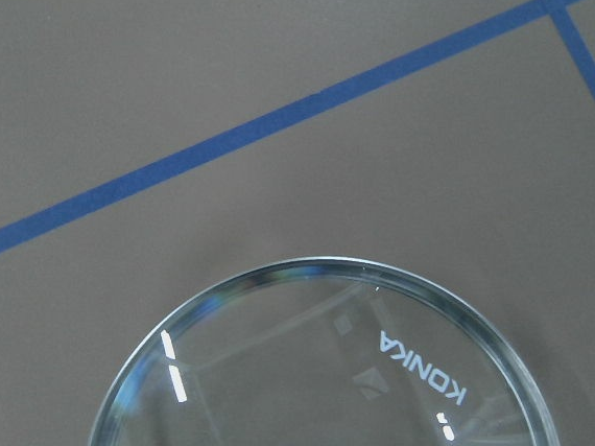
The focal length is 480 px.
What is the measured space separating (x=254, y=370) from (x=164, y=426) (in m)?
0.044

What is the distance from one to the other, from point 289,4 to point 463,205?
13.1 centimetres

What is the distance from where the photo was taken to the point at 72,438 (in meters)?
0.213

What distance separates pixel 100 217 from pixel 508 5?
22.9 centimetres

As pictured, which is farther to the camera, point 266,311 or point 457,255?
point 457,255

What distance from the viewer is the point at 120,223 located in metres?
0.224

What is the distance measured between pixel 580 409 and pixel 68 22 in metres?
0.309

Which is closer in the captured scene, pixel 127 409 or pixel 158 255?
pixel 127 409

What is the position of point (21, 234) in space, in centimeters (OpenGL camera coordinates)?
(-12.6, -0.5, -22.0)

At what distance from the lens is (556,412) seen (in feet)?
0.758

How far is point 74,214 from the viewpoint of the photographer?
0.223m

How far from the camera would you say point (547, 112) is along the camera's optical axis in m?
0.246

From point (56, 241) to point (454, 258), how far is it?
0.613 feet

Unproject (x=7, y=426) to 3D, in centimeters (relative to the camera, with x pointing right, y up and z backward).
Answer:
(-12.8, -9.0, -21.2)

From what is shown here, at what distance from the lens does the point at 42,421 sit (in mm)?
213

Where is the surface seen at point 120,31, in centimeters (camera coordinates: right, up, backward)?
(-8.5, 9.2, -23.3)

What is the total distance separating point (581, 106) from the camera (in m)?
0.248

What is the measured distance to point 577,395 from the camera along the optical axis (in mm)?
233

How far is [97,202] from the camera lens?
8.84 inches

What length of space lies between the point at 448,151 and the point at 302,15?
99 millimetres

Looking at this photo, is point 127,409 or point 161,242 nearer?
point 127,409
